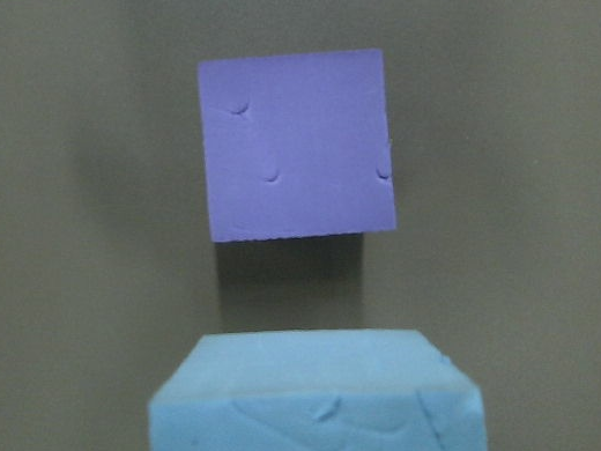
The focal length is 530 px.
Jaw opening for the purple block at (x=296, y=145)?
[A] 6.1 cm [B] 11.9 cm

A

If I'm looking through this camera, how far away is the blue block at (x=316, y=394)?
[A] 23.2 cm [B] 11.6 cm [C] 46.3 cm [D] 92.3 cm

B

camera to the purple block at (x=296, y=145) distance pls
[A] 9.3 cm [B] 5.0 cm [C] 17.4 cm

C

